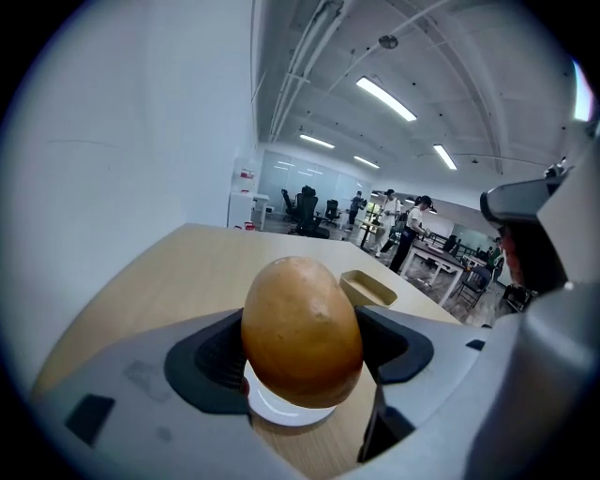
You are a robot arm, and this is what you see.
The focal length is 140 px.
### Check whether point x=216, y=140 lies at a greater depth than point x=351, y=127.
No.

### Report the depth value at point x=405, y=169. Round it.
The depth is 4.1 m.

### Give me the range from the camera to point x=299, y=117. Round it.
3.6 m.

